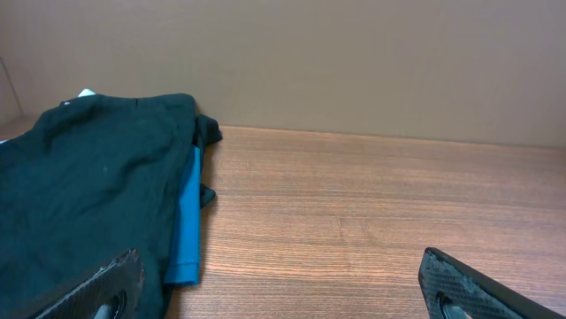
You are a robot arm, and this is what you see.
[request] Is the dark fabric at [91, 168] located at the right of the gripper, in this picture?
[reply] No
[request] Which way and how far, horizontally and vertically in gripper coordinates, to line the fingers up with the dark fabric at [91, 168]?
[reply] 22.8 centimetres to the left / 8.5 centimetres down.
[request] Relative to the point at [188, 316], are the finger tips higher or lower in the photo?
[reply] Higher.
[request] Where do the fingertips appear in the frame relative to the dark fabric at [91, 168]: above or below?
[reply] Below.
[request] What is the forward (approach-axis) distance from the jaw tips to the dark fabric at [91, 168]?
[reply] Approx. 22.7 centimetres.
